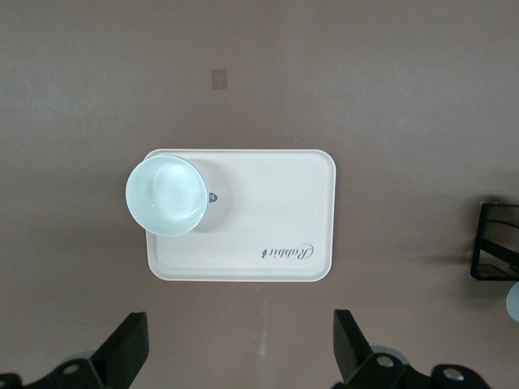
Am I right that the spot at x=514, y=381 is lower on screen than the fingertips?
Yes.
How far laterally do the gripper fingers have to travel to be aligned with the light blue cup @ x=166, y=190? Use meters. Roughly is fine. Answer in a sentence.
Relative to the jaws, the side-to-side position of the light blue cup @ x=166, y=190 is 0.14 m to the left.
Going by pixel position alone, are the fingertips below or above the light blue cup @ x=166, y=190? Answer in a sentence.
The fingertips appear below the light blue cup @ x=166, y=190 in the picture.
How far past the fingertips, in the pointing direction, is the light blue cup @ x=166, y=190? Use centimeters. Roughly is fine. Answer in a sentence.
The light blue cup @ x=166, y=190 lies ahead of the gripper tips, along the gripper axis, by 34 cm.
